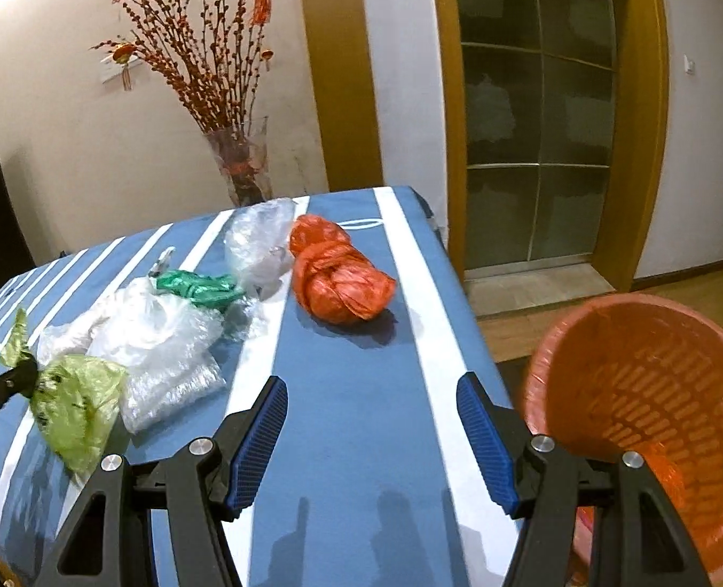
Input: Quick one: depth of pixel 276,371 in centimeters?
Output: From where the picture was taken, pixel 276,371 is about 22.1 centimeters away.
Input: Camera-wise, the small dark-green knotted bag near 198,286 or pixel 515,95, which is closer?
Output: The nearer to the camera, of the small dark-green knotted bag near 198,286 and pixel 515,95, is the small dark-green knotted bag near 198,286.
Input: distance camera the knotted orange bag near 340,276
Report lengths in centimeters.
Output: The distance between the lens and the knotted orange bag near 340,276 is 24.0 centimeters.
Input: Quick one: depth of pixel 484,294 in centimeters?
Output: Pixel 484,294 has a depth from the camera of 143.7 centimeters.
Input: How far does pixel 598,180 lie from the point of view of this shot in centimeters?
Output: Measured from the camera, pixel 598,180 is 123.3 centimeters away.
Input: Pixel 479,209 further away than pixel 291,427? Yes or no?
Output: Yes
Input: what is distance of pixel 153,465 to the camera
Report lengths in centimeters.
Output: In camera coordinates, pixel 153,465 has a depth of 6.9 centimeters.
